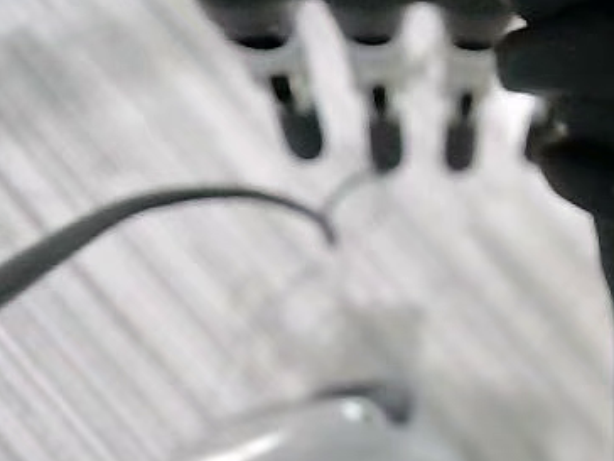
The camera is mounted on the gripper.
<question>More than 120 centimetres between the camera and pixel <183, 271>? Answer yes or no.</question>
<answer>No</answer>
